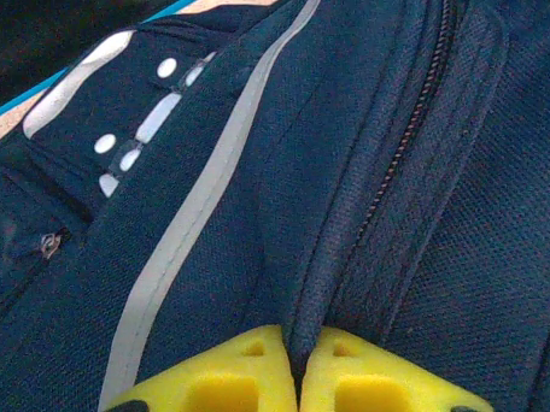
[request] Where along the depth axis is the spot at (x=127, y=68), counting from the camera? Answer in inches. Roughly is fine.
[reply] I'd say 13 inches.
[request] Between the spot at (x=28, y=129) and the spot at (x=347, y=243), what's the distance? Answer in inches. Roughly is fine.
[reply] approx 12 inches
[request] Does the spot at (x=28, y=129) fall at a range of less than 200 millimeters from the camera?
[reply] No
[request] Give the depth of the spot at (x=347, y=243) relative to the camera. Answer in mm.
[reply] Roughly 84 millimeters.
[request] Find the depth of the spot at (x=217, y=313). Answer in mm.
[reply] Maybe 112 millimeters.
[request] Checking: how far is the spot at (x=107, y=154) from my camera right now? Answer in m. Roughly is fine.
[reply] Looks like 0.29 meters.
